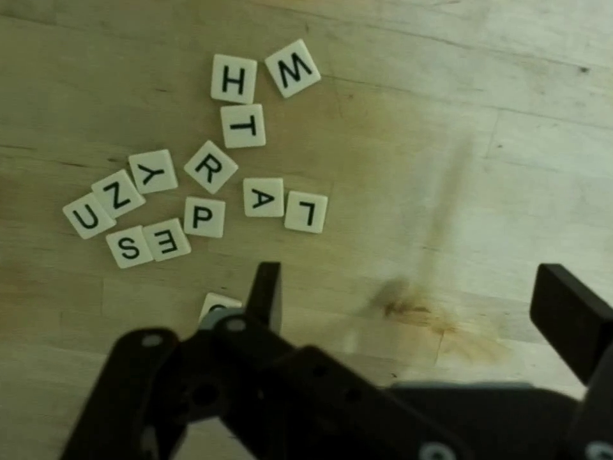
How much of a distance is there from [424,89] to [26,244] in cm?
20.8

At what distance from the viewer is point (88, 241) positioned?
0.237m

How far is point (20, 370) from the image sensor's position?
10.36 inches

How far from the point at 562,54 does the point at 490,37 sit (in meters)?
0.033

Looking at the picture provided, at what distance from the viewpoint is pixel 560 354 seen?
0.140 metres

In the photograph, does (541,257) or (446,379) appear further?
(446,379)

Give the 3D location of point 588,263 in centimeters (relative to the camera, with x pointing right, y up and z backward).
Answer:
(14.4, -1.7, -23.6)

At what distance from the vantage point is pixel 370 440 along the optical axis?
0.071 meters

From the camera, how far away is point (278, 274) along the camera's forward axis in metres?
0.147

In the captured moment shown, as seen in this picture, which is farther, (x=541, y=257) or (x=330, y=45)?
(x=541, y=257)

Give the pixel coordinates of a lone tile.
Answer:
[217, 302]

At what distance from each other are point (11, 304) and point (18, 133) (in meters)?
0.091

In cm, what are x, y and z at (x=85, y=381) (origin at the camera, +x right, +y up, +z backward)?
(-12.3, -8.5, -26.5)

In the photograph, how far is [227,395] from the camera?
116 millimetres

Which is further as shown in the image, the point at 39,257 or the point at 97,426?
the point at 39,257

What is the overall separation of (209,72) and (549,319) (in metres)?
0.167

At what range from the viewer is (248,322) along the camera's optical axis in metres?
0.117

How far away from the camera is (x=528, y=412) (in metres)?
0.087
